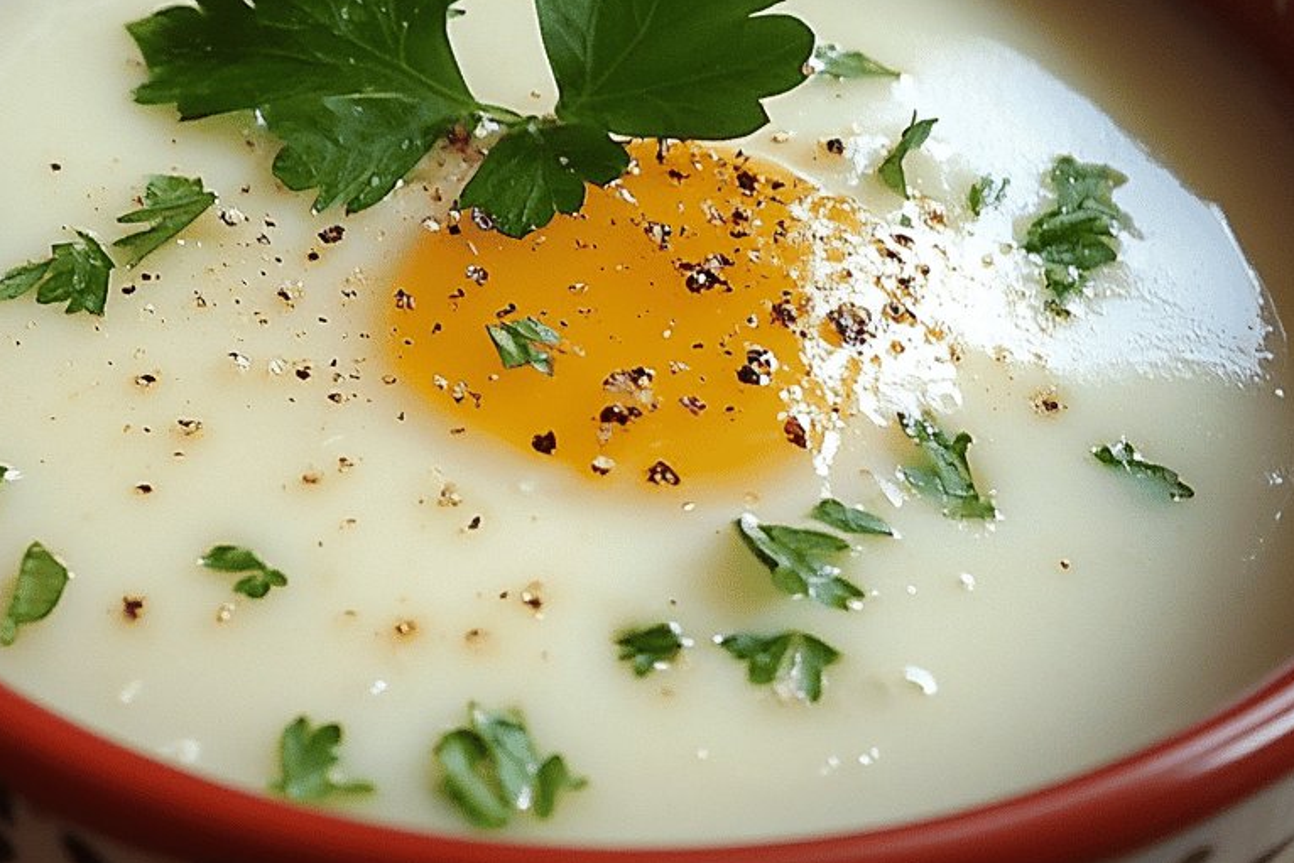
Estimate depth: the egg yolk. Use cm. Just the number. Answer: 27.9
Is the parsley leaf near (323, 49) or is point (389, 767) the farther one from the camera? Answer: parsley leaf near (323, 49)
If you measured straight from the parsley leaf near (323, 49) to the green herb garnish near (404, 73) with a ruler, what would you get? Use cm. Just the number. Answer: 0.7
What is the Euclidean distance between the egg yolk near (636, 318) and point (570, 426)? Use cm. Just the number. Answer: 1.4
What distance separates point (570, 426) from the camera? Use cm. Just the number. Answer: 27.0
What is the distance between the camera and point (1097, 284)? Use cm. Just the number. Answer: 28.6
Give the depth of the green herb garnish near (404, 73) relative to the camera. Use cm. Just the number. Answer: 28.7
Measure the straight-line distance from point (389, 767) to point (289, 63). Use cm. Just the number. Answer: 7.1
